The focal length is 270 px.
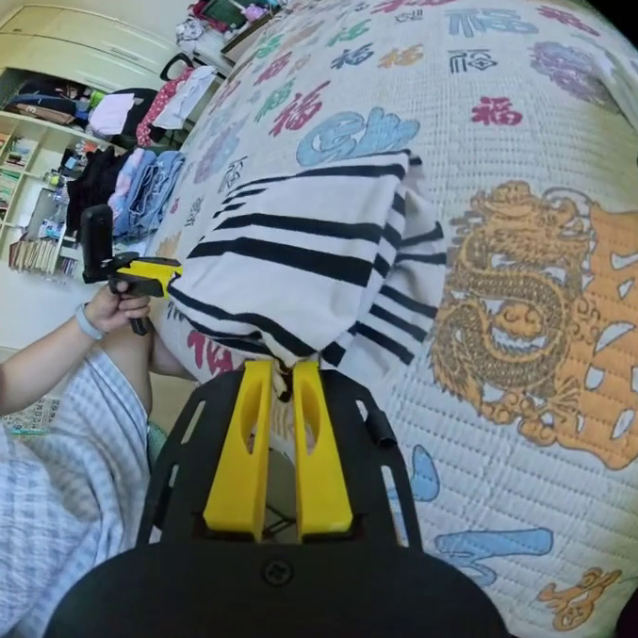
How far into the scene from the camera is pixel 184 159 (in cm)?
66.8

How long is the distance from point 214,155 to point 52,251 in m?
2.076

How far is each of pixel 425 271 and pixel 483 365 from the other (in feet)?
0.218

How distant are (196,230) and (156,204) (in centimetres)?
34.3

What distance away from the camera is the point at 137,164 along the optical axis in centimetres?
56.7

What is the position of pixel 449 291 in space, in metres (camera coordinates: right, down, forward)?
(0.081, -0.019, 0.158)

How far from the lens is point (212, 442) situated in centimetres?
7.0

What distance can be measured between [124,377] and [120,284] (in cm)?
24.1

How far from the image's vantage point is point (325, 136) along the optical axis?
275 mm

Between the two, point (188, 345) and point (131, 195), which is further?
point (131, 195)

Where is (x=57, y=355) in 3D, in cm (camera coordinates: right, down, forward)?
(-41.5, 3.8, 28.8)

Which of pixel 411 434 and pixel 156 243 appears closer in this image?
pixel 411 434

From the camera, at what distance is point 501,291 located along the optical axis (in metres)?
0.139

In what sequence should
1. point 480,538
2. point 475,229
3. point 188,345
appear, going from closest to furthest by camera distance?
point 480,538 → point 475,229 → point 188,345

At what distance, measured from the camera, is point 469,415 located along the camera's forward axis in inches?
5.10

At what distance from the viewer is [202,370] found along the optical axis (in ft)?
0.996

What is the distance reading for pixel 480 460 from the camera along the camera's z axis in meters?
0.118

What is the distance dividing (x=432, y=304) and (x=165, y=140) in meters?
1.772

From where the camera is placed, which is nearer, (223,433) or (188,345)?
(223,433)

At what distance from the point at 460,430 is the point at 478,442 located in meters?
0.012

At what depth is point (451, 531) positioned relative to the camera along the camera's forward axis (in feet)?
0.363

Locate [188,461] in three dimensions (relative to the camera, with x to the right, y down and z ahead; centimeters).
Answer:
(-3.7, 4.0, 6.3)

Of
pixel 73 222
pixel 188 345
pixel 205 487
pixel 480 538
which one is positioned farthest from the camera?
pixel 73 222
